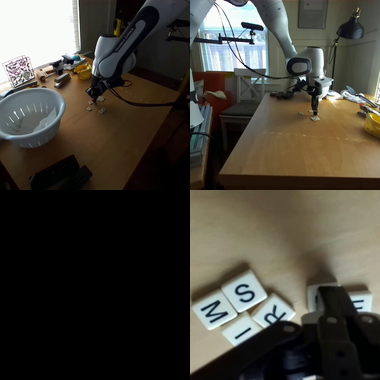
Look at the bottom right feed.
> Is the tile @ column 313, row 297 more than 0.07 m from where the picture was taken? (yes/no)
Yes.
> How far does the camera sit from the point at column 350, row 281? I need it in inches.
7 in.
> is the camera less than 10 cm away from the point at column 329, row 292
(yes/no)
No.
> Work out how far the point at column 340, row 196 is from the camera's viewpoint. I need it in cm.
15 cm.
